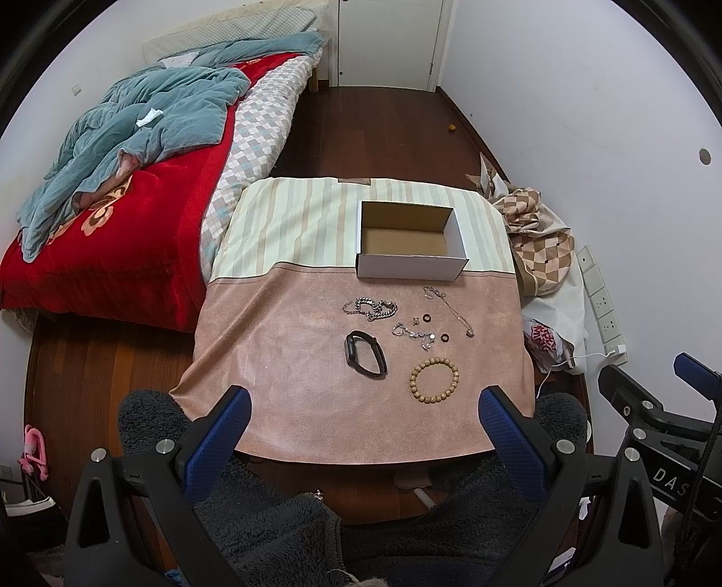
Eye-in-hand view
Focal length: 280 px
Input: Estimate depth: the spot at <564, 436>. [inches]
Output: 12.9
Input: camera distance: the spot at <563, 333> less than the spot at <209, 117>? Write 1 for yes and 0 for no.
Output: 0
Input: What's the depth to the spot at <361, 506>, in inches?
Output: 26.3
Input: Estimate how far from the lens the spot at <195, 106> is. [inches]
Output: 22.1
